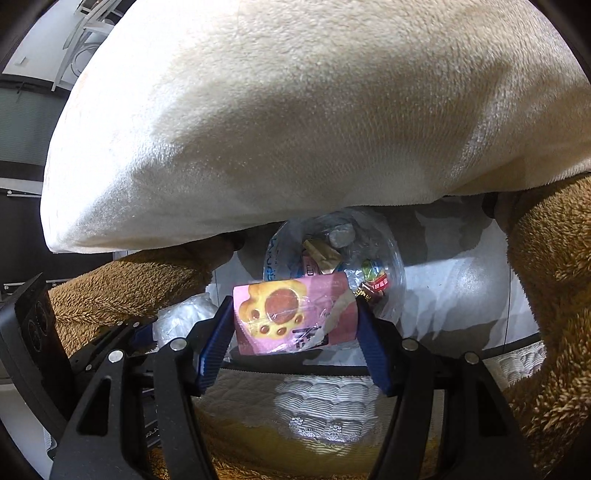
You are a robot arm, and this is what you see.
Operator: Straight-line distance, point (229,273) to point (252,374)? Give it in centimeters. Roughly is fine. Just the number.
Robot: 29
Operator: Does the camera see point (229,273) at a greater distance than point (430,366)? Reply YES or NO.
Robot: YES
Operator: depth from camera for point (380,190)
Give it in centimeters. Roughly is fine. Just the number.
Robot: 13
